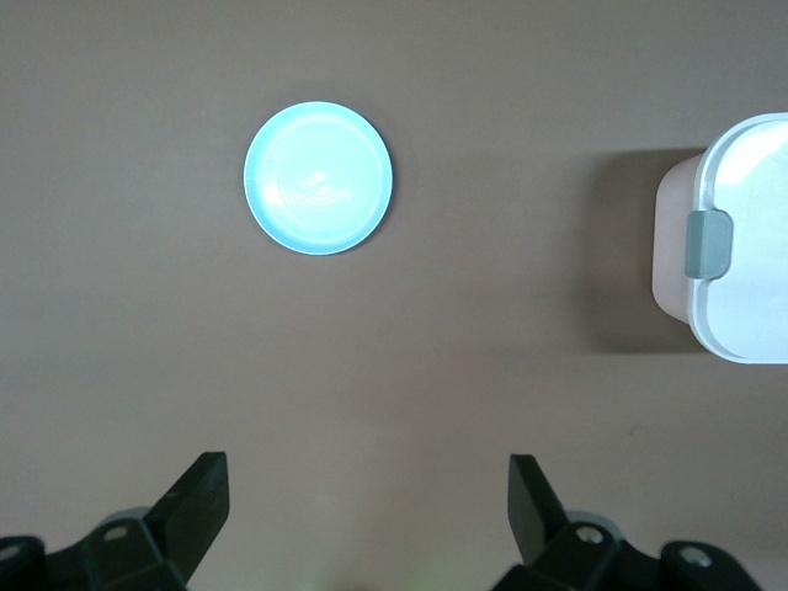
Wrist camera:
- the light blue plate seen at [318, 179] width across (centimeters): 18.6
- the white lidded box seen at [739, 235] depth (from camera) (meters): 0.442
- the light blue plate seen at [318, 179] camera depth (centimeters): 59.8
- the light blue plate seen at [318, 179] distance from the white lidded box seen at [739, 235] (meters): 0.456
